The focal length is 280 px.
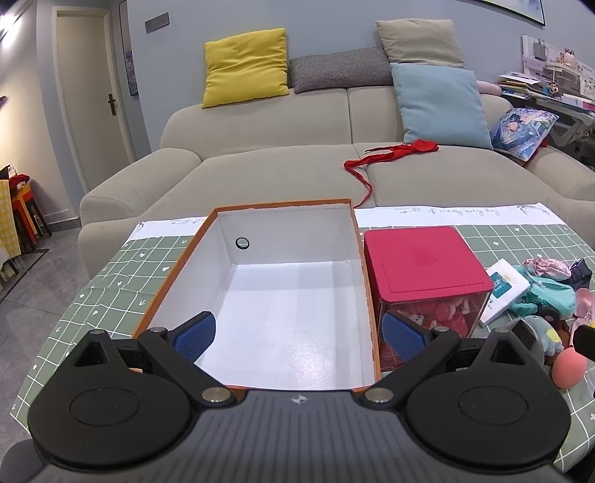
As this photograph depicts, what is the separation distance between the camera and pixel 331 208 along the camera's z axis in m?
0.401

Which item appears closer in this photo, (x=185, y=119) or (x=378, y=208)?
(x=378, y=208)

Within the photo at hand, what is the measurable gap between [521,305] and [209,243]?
458mm

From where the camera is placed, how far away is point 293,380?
11.37 inches

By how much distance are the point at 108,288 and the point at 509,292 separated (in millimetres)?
688

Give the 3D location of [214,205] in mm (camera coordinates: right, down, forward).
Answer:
(-232, -117, 740)

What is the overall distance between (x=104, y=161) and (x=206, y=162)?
182.1 centimetres

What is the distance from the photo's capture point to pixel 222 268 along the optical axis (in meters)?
0.436

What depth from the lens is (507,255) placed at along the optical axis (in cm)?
41.4

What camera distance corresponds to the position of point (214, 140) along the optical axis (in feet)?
4.040

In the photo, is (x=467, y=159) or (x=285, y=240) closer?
(x=285, y=240)

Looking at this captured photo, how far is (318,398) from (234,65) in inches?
57.32

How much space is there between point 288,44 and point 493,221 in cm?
126.7

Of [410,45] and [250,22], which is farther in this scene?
[250,22]

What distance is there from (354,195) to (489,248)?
37.0 centimetres

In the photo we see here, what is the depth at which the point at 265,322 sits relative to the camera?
0.366 metres

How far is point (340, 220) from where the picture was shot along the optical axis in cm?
41.1

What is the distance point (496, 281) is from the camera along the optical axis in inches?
12.64

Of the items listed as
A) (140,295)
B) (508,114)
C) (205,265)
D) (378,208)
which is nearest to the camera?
(205,265)

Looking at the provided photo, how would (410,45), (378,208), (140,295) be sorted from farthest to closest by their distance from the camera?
(410,45), (378,208), (140,295)

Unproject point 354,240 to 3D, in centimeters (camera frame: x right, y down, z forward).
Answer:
(7.0, -0.9, 34.1)

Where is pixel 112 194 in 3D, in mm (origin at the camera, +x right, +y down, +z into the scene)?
(-644, -183, 796)

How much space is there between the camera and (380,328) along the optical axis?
0.774 ft
